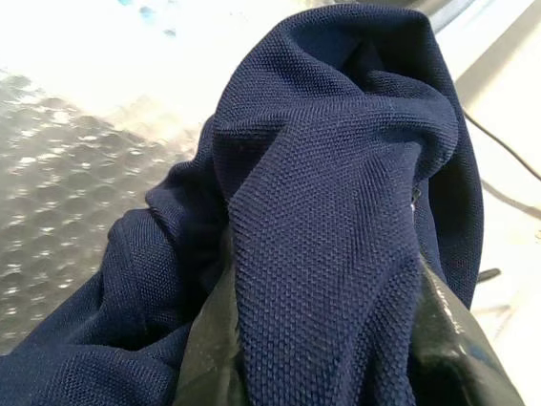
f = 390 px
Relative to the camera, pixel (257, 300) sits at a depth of 5.7 cm.
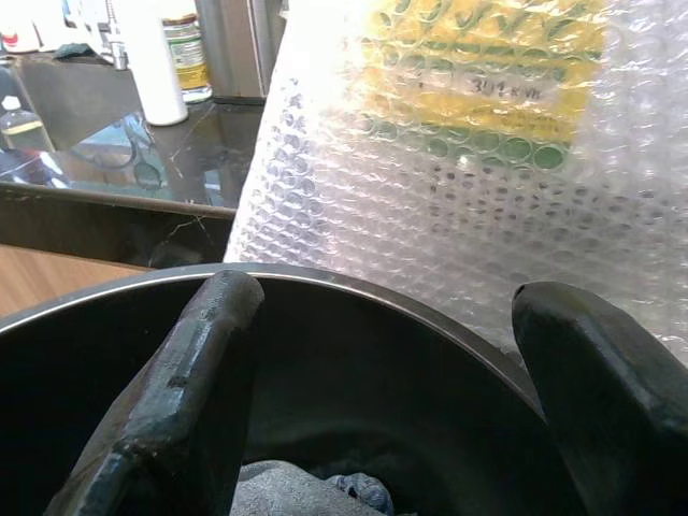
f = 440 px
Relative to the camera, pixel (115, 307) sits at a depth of 21.6 cm.
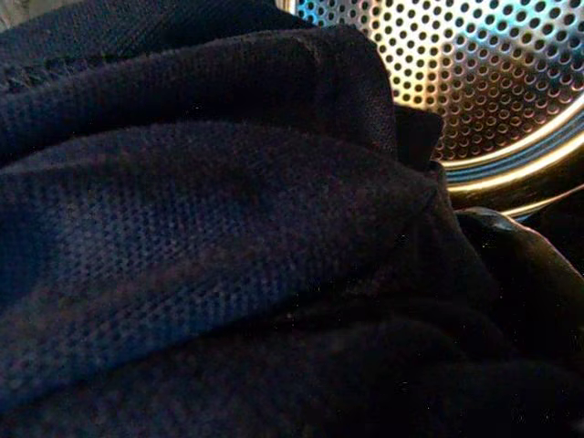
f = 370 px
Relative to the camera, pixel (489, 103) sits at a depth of 38.4 cm.
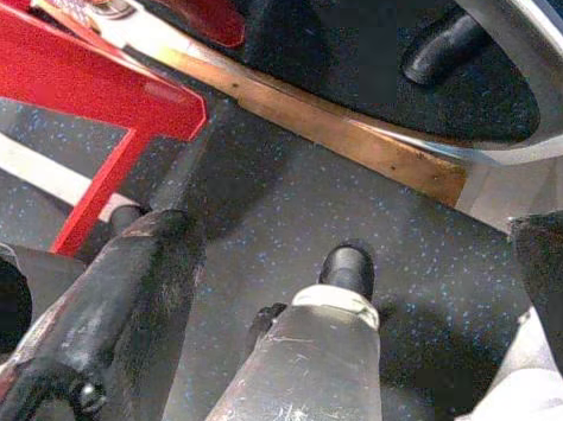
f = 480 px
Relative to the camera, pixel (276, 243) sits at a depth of 65.4 cm.
